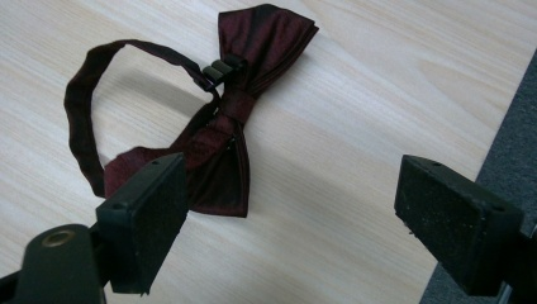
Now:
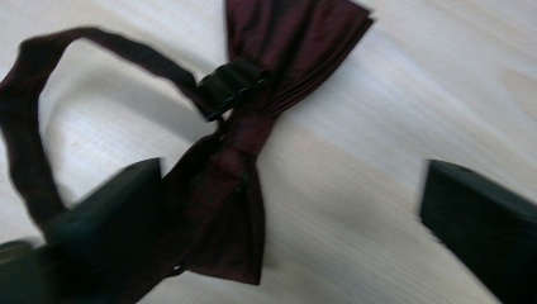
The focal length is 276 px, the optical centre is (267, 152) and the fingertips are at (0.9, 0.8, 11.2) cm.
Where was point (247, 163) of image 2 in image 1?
[236, 127]
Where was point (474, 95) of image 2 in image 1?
[400, 79]
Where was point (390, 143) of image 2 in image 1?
[342, 115]
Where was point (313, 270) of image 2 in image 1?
[289, 213]
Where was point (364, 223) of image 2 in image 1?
[326, 175]
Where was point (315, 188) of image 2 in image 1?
[288, 150]
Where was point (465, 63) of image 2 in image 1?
[391, 57]
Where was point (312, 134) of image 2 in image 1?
[283, 111]
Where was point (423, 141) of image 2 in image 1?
[366, 112]
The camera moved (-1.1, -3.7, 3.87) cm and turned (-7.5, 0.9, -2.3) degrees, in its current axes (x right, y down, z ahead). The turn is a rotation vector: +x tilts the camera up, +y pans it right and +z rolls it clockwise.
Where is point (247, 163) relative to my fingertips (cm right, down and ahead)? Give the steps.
In image 1: (236, 127)
Lens distortion: small
With the camera's turn undone = (236, 127) rotated by (7.5, -0.9, 2.3) degrees = (233, 88)
Shift in y = 88 − 163 = -75 px
Pixels from centre = 88 − 152 = -64 px
Depth = (focal length × move down − pixels from centre × move ahead) ÷ shift = (276 × (-3.7) − (-64) × 3.87) ÷ (-75) = (-1021.2 − (-247.68)) ÷ (-75) = -773.52 ÷ (-75) = 10.3 cm
Right of the camera = (x − centre x) × depth ÷ focal length = (247 − 267) × 10.3 ÷ 276 = -0.7 cm
Down from the camera = (y − centre y) × depth ÷ focal length = (163 − 152) × 10.3 ÷ 276 = 0.4 cm
Offset = (right, down, depth) − fingertips = (-0.7, 0.4, 10.3) − (0.9, 0.8, 11.2) = (-1.6, -0.4, -0.9) cm
Between the fingers? yes
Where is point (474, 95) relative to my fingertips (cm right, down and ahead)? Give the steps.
In image 1: (400, 79)
Lens distortion: small
With the camera's turn undone = (400, 79) rotated by (7.5, -0.9, 2.3) degrees = (404, 45)
Shift in x = 404 − 474 = -70 px
Pixels from centre = 404 − 267 = 137 px
Depth = (focal length × move right − pixels from centre × move ahead) ÷ shift = (276 × (-1.1) − 137 × 3.87) ÷ (-70) = (-303.6 − 530.19) ÷ (-70) = -833.79 ÷ (-70) = 11.9 cm
Right of the camera = (x − centre x) × depth ÷ focal length = (474 − 267) × 11.9 ÷ 276 = 8.9 cm
Down from the camera = (y − centre y) × depth ÷ focal length = (95 − 152) × 11.9 ÷ 276 = -2.5 cm
Offset = (right, down, depth) − fingertips = (8.9, -2.5, 11.9) − (0.9, 0.8, 11.2) = (8.0, -3.3, 0.7) cm
Between the fingers? no
